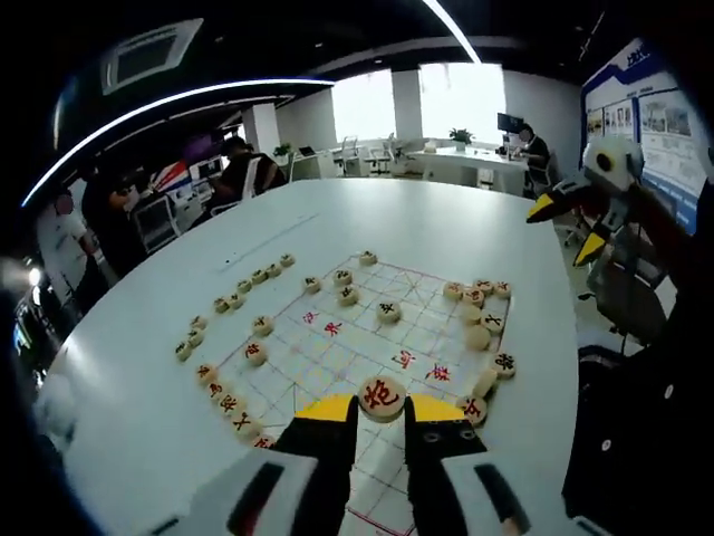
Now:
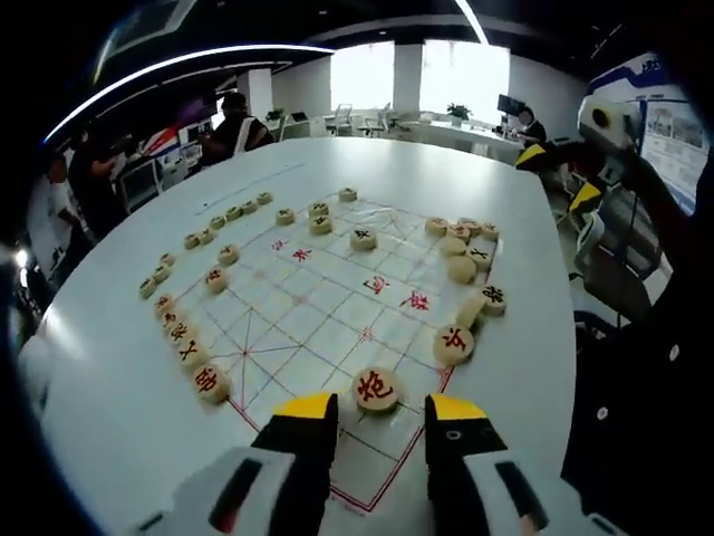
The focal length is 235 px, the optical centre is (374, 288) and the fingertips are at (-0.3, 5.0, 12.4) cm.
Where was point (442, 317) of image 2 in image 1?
[461, 387]
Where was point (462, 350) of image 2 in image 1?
[477, 416]
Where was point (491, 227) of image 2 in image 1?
[503, 285]
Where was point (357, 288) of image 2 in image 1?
[387, 363]
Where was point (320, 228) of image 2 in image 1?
[347, 300]
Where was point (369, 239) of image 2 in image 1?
[394, 313]
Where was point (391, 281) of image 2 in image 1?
[416, 355]
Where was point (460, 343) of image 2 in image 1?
[475, 411]
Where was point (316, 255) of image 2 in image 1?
[346, 329]
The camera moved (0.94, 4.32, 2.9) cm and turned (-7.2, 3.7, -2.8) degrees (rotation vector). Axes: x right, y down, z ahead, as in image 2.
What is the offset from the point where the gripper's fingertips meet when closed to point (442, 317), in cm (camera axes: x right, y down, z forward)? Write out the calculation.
In image 1: (461, 387)
Lens distortion: too large to triangulate
Estimated depth: about 16.8 cm
Right of the camera: about 5.1 cm
Down from the camera: about 2.1 cm
Offset = (right, down, depth) - fingertips = (5.1, 2.1, 16.8) - (-0.3, 5.0, 12.4) = (5.4, -2.9, 4.4) cm
Would the fingertips close on that exact spot? no
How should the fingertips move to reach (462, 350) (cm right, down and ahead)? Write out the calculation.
In image 1: (477, 416)
Lens distortion: too large to triangulate
Estimated depth: about 13.5 cm
Right of the camera: about 5.5 cm
Down from the camera: about 3.8 cm
Offset = (right, down, depth) - fingertips = (5.5, 3.8, 13.5) - (-0.3, 5.0, 12.4) = (5.8, -1.2, 1.1) cm
Would the fingertips close on that exact spot? no
